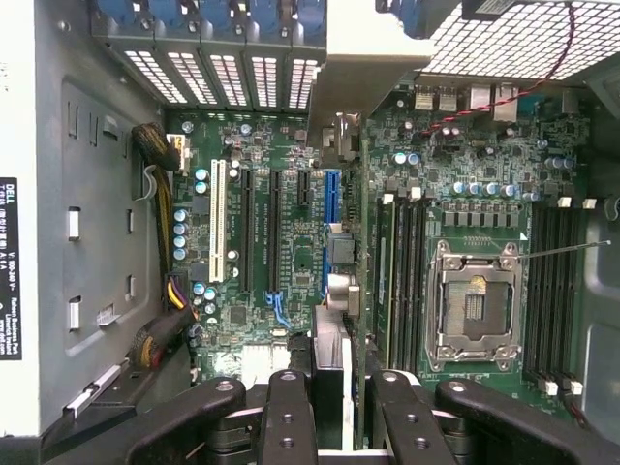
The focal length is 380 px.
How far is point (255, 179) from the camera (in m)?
0.280
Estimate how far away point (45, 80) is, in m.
0.137
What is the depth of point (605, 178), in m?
0.288
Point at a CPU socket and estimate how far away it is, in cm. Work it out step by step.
Position in the image: (475, 290)
Edge pixels: (473, 360), (475, 253)
Size in the image = sqrt((475 - 473)^2 + (360 - 253)^2) = 107 px
True size ≈ 8.3 cm
Depth = focal length * true size / size in the image = 380 * 8.3 / 107 = 29.5 cm
